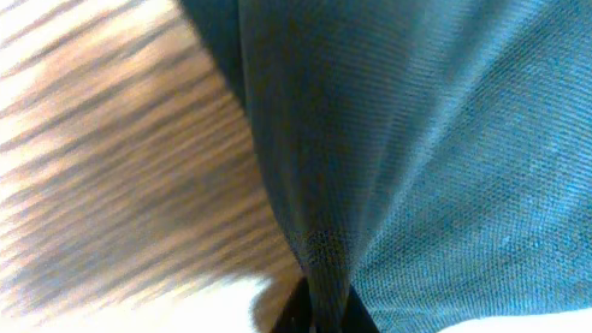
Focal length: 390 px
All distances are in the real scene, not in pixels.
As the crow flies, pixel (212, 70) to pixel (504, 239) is 3.2 in.
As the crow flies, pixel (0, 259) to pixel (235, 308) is 2.2 in.
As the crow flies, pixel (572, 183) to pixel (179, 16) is 3.9 in.
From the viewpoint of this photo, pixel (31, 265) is 3.9 in away.
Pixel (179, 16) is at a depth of 3.1 in.
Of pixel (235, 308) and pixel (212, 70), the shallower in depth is pixel (212, 70).
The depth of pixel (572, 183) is 3.6 in.
